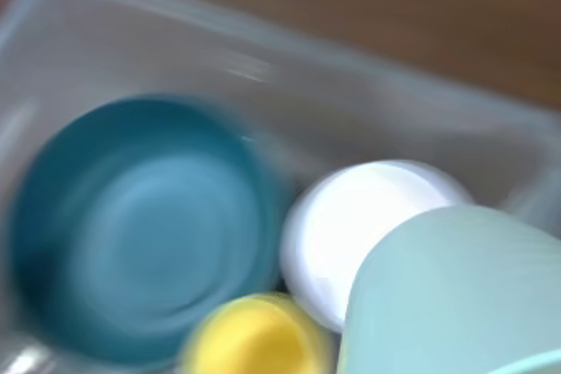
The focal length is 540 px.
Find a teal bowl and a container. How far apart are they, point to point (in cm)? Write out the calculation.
Teal bowl: pixel (146, 208), depth ≈ 42.7 cm
Container: pixel (100, 39), depth ≈ 41.6 cm
Gap in the image plane ≈ 13.5 cm
Depth gap = 42.7 - 41.6 = 1.1 cm
Straight-line distance = √(gap in the image plane² + depth gap²) = √(13.5² + 1.1²) = 13.5 cm
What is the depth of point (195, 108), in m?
0.39
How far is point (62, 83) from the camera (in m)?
0.42
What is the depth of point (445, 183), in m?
0.36
